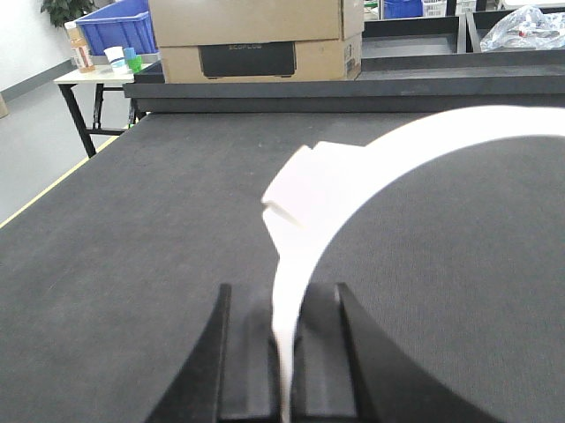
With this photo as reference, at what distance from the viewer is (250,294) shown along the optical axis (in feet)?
0.34

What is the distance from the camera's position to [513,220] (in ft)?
2.02

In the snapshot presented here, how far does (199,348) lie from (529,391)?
42.6 cm

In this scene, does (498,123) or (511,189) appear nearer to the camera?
(498,123)

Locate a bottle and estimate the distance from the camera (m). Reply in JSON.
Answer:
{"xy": [79, 46], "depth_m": 1.726}

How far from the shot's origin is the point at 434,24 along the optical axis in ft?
5.50

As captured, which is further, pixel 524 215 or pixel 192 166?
pixel 192 166

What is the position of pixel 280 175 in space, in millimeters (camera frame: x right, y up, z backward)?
(-1, 6, -121)

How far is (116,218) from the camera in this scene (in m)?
0.75

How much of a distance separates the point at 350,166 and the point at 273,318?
0.04 metres

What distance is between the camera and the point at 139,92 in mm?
1130

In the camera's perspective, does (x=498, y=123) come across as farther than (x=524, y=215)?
No

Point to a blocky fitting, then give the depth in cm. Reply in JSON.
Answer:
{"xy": [300, 189], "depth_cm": 11.3}

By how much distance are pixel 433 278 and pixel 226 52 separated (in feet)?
2.41

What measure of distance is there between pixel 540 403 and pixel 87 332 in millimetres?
492

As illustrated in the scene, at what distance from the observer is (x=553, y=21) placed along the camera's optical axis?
1.44 metres

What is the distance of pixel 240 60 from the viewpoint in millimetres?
1032

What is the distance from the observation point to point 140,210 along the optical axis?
2.516 feet

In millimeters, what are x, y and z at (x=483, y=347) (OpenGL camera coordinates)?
(205, -154, -450)
